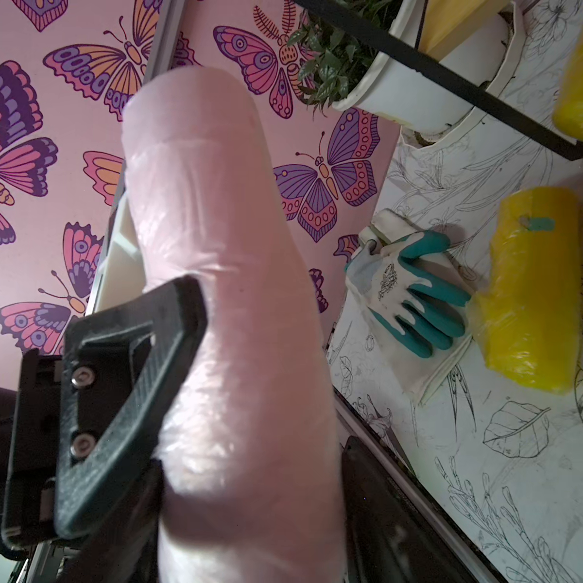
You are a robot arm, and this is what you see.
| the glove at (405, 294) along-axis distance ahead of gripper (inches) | 10.6 |
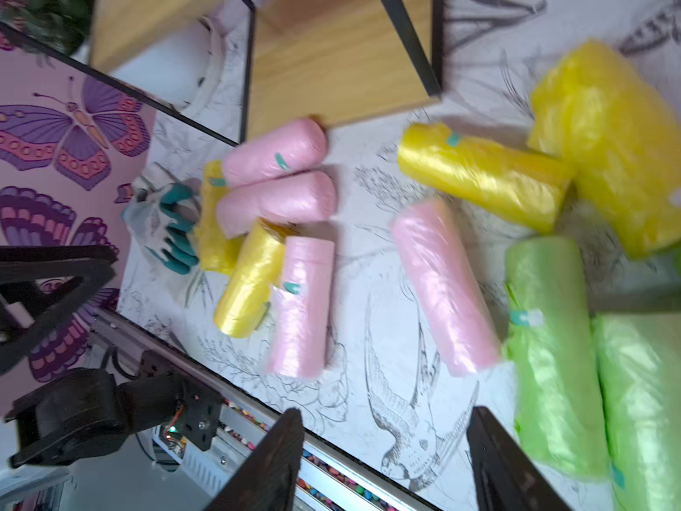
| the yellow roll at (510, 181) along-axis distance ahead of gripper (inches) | 6.0 |
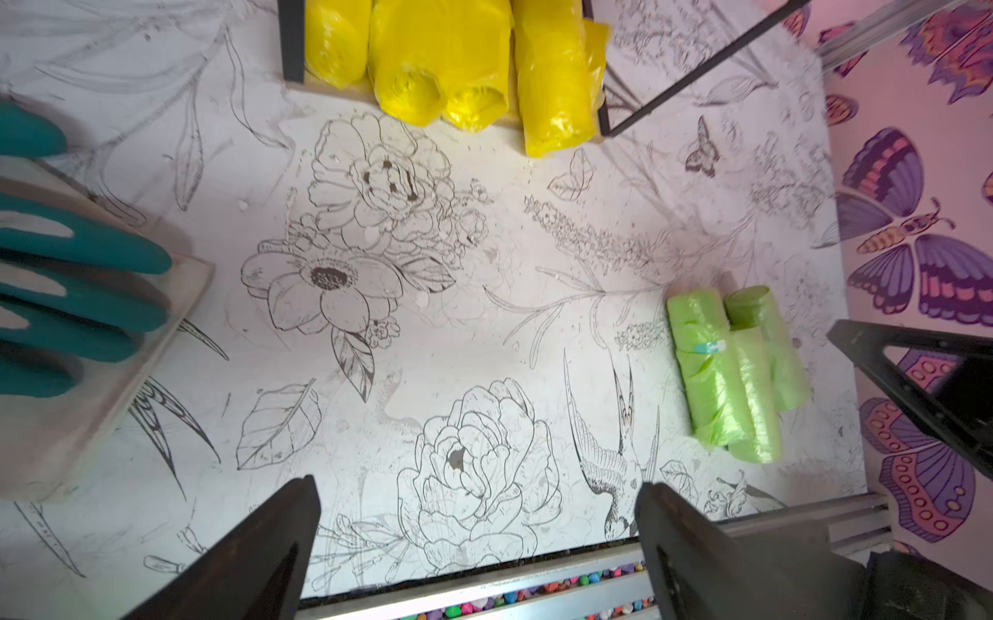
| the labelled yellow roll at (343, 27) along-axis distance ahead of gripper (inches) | 7.4 |
